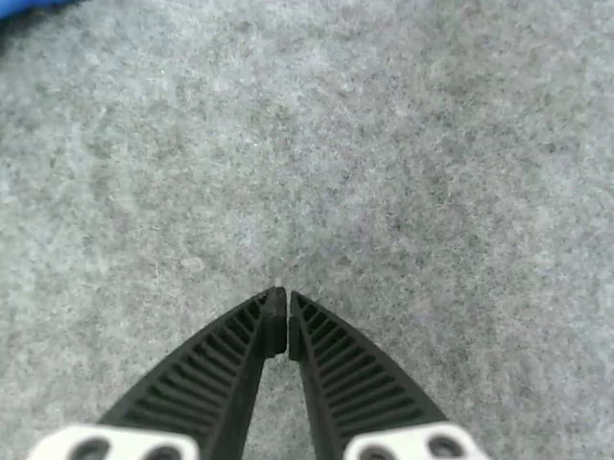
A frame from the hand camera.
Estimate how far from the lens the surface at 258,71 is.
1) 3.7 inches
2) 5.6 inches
2)
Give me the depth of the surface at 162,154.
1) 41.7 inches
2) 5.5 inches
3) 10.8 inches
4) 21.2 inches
2)
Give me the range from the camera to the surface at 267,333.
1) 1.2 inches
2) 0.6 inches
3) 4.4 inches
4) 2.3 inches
3)
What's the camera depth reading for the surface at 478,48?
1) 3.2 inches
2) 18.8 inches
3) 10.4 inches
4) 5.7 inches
4)
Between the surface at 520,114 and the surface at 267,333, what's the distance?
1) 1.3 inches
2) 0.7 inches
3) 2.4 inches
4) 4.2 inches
4)
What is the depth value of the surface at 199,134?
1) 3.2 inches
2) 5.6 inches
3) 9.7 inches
2)
